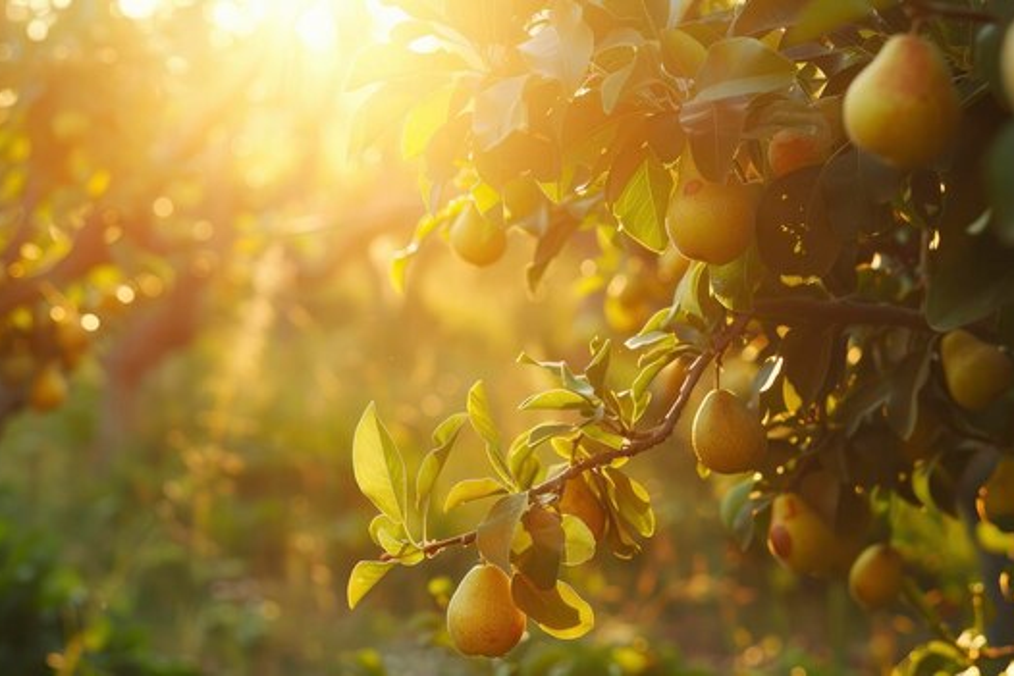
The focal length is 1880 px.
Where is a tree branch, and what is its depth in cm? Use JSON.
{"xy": [627, 445], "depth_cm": 157.6}
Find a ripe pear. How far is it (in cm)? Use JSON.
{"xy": [903, 103], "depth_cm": 115.8}
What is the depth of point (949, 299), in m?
1.331
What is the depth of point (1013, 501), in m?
1.973
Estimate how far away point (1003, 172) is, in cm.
99.4
